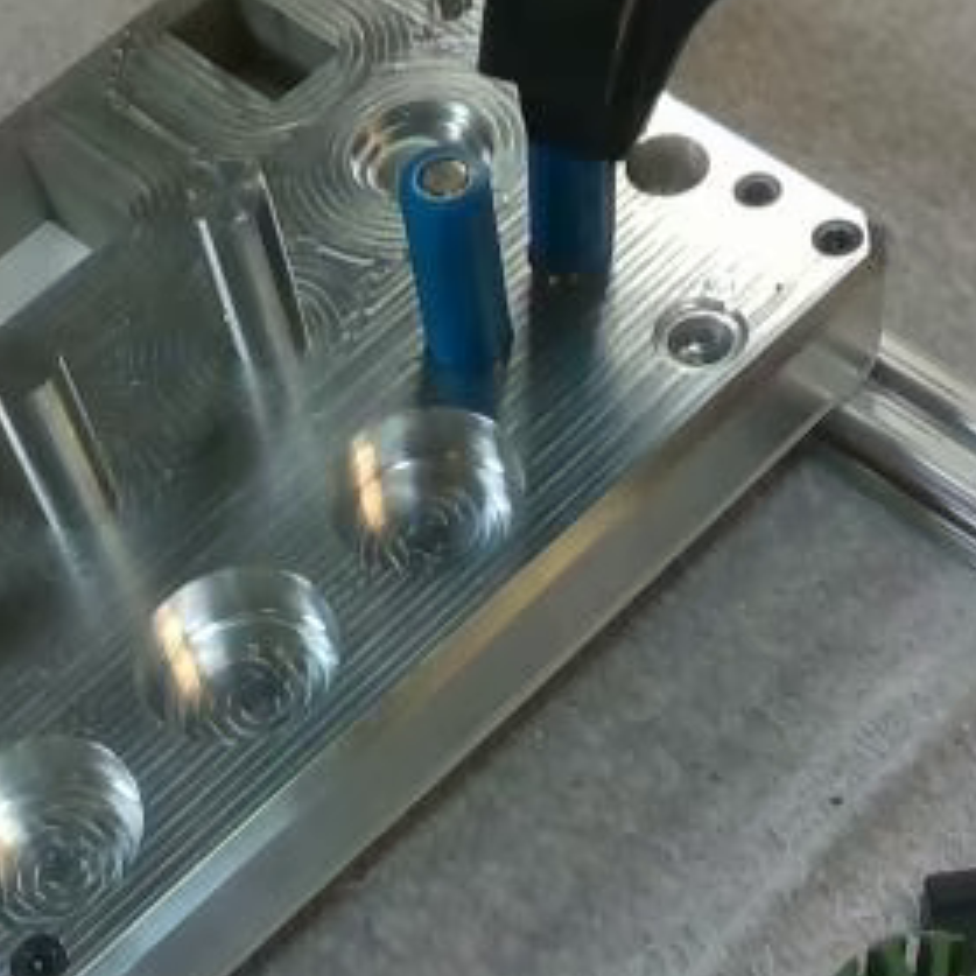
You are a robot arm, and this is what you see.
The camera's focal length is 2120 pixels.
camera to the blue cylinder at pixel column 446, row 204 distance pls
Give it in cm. About 40.4 cm.
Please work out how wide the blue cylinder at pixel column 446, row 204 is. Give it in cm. It measures about 1.7 cm.
